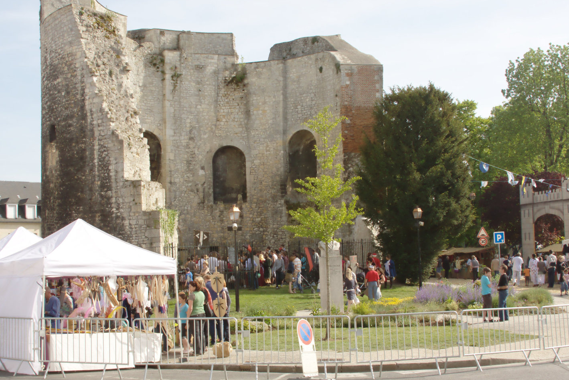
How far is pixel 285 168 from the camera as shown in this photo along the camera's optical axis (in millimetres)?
27952

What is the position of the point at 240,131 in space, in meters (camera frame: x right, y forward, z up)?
(-2.18, 28.42, 2.91)

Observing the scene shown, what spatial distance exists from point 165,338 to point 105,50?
13.8m

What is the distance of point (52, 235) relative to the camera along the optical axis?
10400mm

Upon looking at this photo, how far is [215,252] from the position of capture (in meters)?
24.6

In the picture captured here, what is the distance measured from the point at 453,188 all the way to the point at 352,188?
4.60 m

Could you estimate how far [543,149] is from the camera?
117 ft

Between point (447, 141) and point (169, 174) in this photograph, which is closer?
point (447, 141)

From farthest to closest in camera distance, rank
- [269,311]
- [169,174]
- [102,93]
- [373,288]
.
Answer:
[169,174] > [102,93] > [373,288] > [269,311]

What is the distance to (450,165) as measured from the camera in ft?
74.7

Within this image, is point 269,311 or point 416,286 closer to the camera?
point 269,311

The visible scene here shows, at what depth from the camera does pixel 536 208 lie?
31570 millimetres

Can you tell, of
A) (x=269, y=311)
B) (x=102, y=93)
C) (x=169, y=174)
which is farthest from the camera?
(x=169, y=174)

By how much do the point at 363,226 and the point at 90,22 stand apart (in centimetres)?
1377

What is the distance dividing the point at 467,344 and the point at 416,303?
5950mm

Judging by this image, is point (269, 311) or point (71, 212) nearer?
point (269, 311)

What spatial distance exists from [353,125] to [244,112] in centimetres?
586

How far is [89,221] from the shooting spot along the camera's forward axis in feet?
66.3

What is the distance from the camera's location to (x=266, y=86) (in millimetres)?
28360

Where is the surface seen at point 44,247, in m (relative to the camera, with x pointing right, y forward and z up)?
(-4.06, 9.68, -0.97)

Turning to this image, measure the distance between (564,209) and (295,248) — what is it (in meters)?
14.2

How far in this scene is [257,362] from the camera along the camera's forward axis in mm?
8241

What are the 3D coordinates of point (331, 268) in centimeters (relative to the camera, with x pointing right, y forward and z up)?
(125, 1506, -208)
